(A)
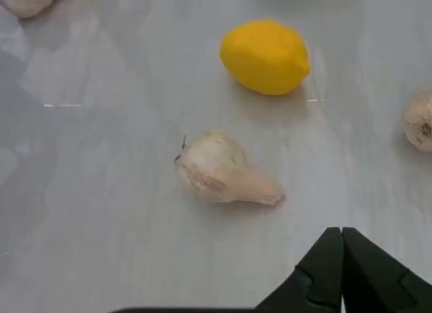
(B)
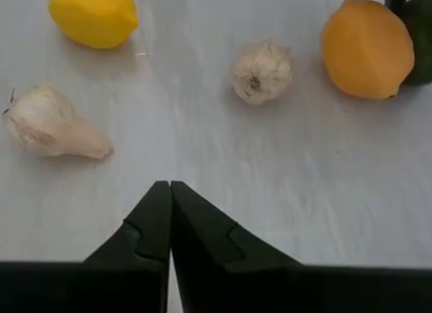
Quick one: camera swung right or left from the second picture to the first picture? left
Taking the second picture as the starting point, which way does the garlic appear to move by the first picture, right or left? right
